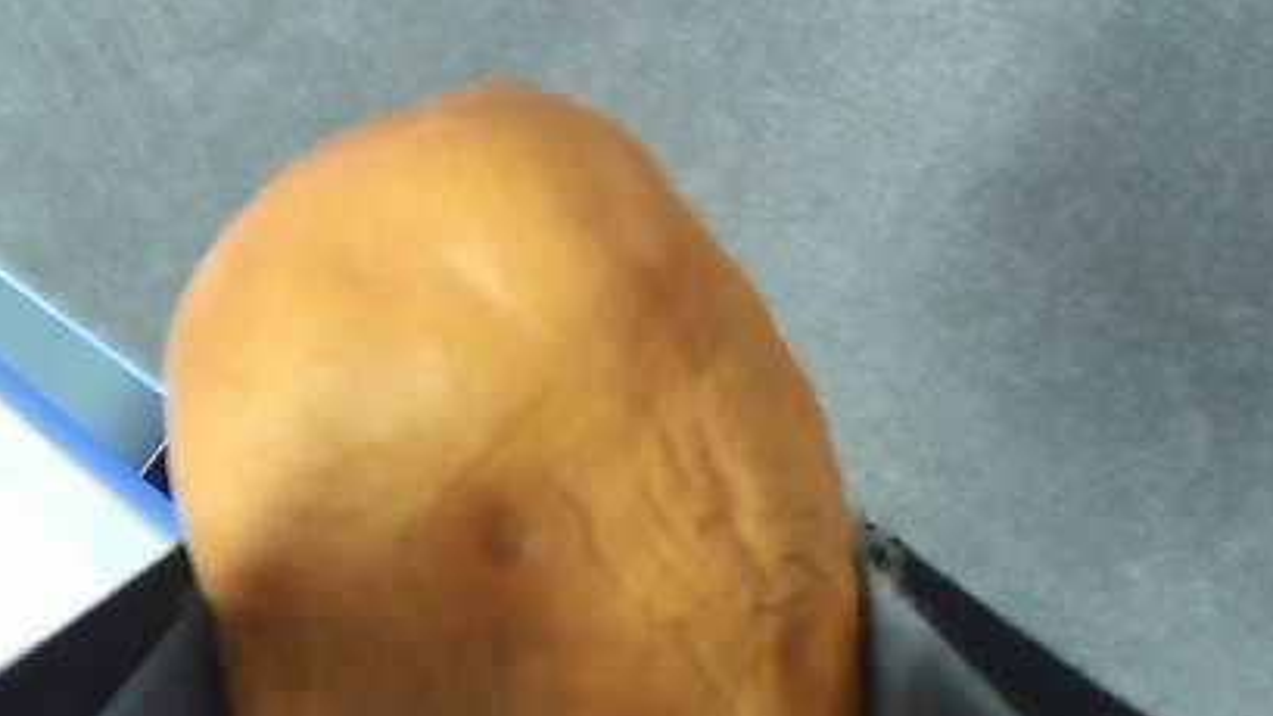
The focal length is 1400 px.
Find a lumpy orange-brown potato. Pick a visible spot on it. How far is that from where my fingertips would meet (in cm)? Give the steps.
Where the fingertips would meet: at (565, 559), depth ≈ 13.4 cm
Lumpy orange-brown potato: at (518, 524), depth ≈ 10.1 cm
Forward = object depth - fingertip depth = 10.1 - 13.4 = -3.3 cm
Right of the fingertips ≈ -0.3 cm
Down from the fingertips ≈ -0.9 cm
Straight-line distance = √(forward² + right² + down²) = √((-3.3)² + (-0.3)² + (-0.9)²) = 3.4 cm
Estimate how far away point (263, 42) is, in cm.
33.7
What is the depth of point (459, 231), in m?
0.105
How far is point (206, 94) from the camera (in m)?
0.338
